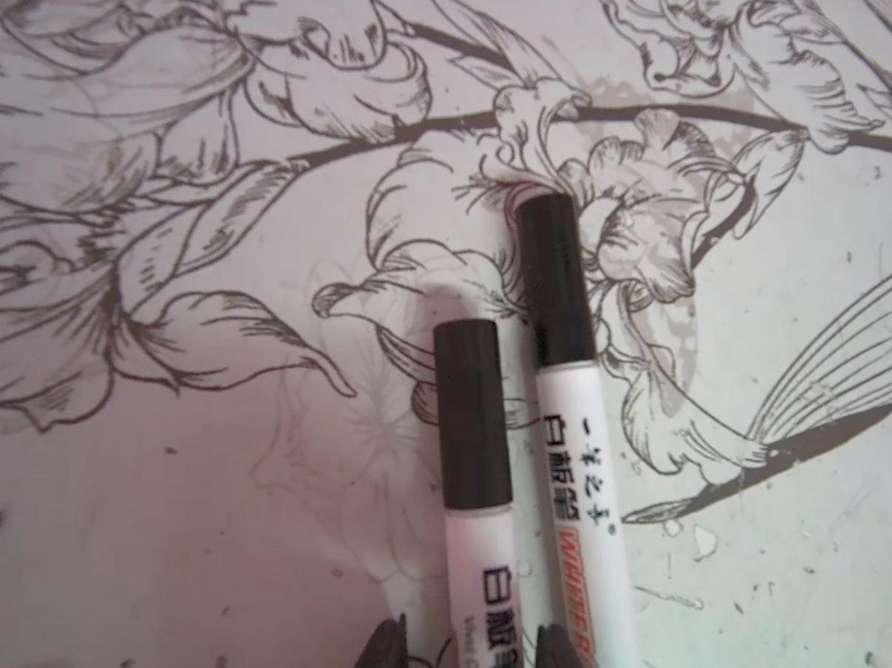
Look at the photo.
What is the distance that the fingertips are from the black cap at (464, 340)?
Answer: About 56 mm.
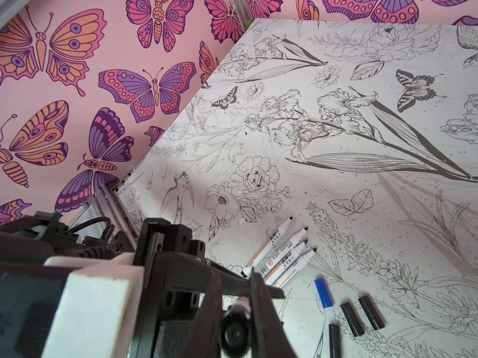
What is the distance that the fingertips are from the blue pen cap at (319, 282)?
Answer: About 265 mm.
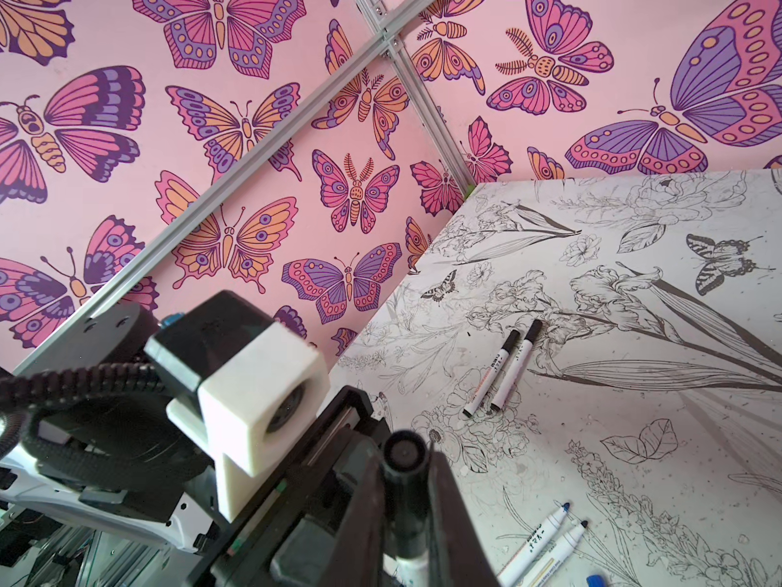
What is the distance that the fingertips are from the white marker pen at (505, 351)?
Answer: About 410 mm.
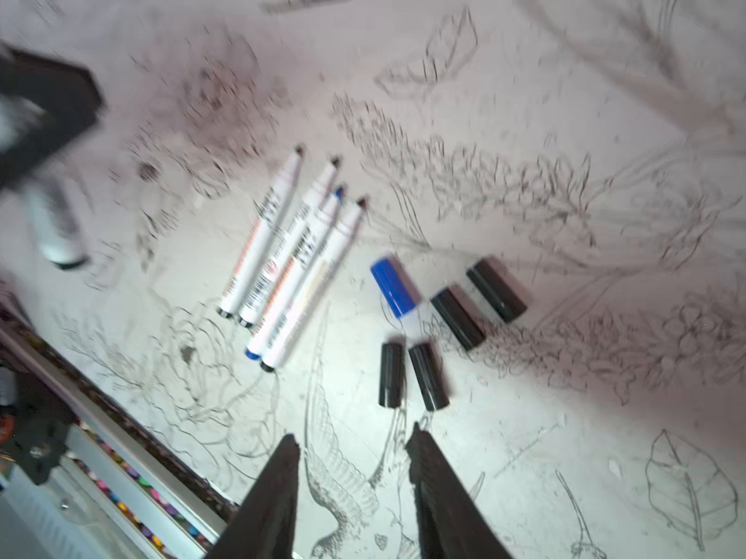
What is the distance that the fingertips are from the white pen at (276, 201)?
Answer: About 167 mm.
